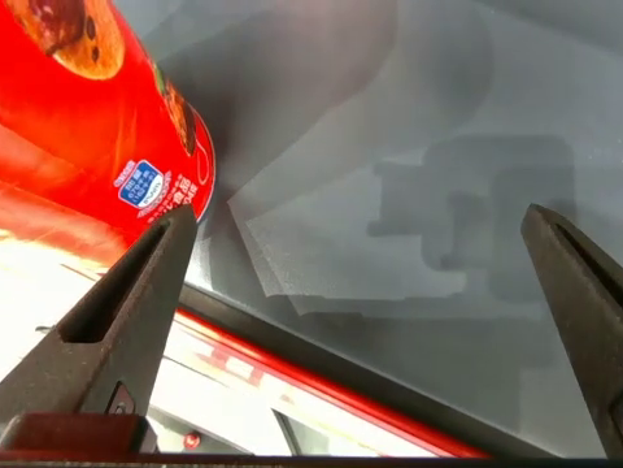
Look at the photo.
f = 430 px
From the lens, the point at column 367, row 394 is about 5.3 inches away.
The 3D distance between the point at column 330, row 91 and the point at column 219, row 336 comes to 3.8 inches.
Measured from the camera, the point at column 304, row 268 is 5.7 inches away.
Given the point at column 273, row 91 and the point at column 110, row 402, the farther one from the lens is the point at column 273, row 91.
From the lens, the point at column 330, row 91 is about 6.3 inches away.
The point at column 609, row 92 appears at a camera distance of 6.1 inches.
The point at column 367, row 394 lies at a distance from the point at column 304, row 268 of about 1.8 inches.
